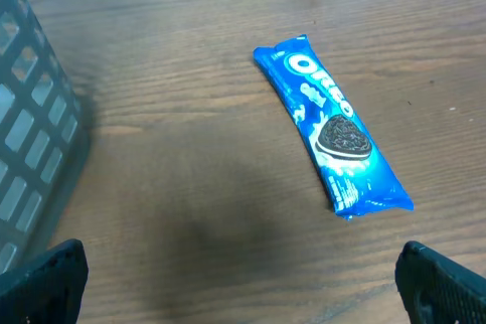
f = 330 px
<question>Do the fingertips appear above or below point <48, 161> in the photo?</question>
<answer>below</answer>
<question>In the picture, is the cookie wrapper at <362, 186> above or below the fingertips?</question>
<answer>above</answer>
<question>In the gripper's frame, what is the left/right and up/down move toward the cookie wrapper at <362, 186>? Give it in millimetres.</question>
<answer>92 millimetres to the right, 63 millimetres down</answer>
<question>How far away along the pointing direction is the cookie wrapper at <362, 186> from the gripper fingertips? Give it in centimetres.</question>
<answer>13.3 centimetres</answer>
